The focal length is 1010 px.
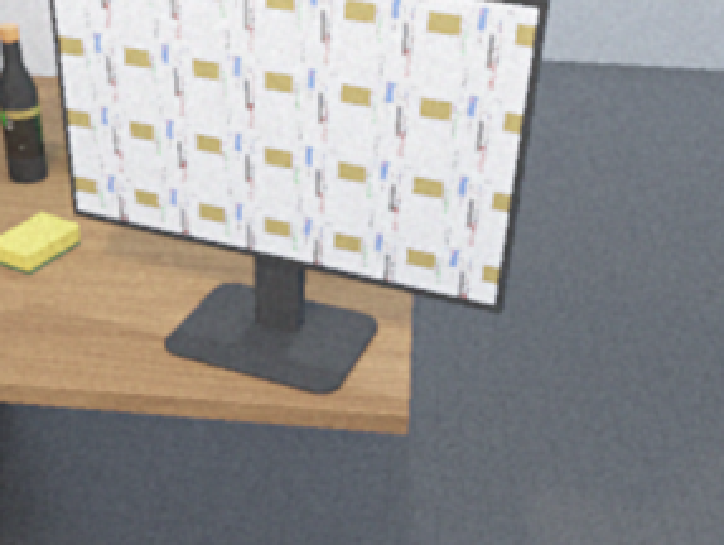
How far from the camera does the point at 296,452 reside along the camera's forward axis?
7.178ft

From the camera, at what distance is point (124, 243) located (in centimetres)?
137.2

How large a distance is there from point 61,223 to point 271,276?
0.36 m

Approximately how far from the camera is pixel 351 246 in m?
1.09

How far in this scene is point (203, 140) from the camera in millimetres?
1093

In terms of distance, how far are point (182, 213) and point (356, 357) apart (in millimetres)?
258

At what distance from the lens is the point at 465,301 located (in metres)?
1.07

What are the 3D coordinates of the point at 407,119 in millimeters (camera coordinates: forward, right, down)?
(1000, 44, -149)

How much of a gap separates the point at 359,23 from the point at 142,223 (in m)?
0.37

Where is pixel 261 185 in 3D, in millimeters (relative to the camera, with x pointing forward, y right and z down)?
(1094, -110, -94)

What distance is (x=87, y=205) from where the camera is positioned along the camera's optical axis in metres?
1.19

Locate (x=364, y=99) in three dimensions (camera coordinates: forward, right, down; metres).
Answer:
(1.005, 0.002, -0.170)

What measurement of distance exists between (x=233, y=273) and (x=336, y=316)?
17.6cm

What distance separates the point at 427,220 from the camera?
1.04 metres

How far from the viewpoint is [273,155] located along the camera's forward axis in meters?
1.07

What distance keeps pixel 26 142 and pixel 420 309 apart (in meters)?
1.44

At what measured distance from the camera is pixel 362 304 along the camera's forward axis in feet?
4.16
